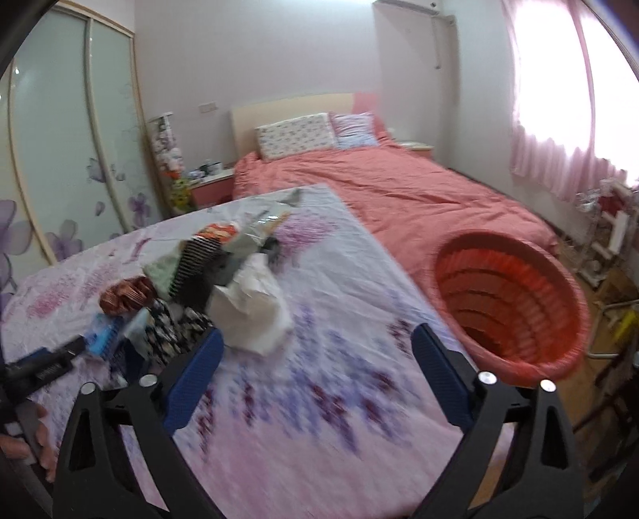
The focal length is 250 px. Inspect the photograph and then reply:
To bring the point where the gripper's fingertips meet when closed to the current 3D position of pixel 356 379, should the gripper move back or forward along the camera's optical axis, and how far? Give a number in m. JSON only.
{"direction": "forward", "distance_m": 0.051}

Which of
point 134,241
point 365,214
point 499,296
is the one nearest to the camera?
point 499,296

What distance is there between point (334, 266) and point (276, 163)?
5.652ft

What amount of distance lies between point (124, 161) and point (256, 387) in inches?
81.95

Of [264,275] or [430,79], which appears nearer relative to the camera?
[264,275]

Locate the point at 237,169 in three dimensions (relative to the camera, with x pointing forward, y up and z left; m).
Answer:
(1.843, 0.741, 0.656)

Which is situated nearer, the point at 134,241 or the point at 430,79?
the point at 134,241

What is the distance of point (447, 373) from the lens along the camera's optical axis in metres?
0.07

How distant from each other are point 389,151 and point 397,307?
199.4cm

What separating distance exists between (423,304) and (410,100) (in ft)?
9.35

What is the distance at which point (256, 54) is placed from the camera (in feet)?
5.35

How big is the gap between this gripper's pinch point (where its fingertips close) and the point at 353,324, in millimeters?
106

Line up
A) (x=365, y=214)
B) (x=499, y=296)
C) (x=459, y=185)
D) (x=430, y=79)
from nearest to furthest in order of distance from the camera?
(x=499, y=296) → (x=365, y=214) → (x=459, y=185) → (x=430, y=79)

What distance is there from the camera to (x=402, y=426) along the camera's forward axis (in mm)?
142

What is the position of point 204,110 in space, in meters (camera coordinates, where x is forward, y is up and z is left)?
(1.803, 1.387, 1.053)

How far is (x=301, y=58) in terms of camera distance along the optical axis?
5.740 feet

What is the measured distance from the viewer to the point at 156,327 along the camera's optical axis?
17.9cm

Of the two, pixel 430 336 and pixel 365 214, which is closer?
pixel 430 336

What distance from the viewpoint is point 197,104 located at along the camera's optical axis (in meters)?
1.75

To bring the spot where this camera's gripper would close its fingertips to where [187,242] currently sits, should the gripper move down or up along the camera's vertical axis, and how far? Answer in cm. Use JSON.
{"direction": "up", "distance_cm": 6.1}

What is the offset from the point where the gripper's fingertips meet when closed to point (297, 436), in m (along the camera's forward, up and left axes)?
(0.016, -0.092, 0.016)

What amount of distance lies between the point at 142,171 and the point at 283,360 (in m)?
2.31

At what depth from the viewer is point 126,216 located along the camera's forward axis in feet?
4.54

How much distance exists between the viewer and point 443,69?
6.625 ft

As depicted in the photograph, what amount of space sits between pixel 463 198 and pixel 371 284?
1.08 meters

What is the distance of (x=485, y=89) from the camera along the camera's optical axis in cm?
173.8

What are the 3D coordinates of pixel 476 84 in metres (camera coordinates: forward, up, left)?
(1.815, 2.000, -1.789)
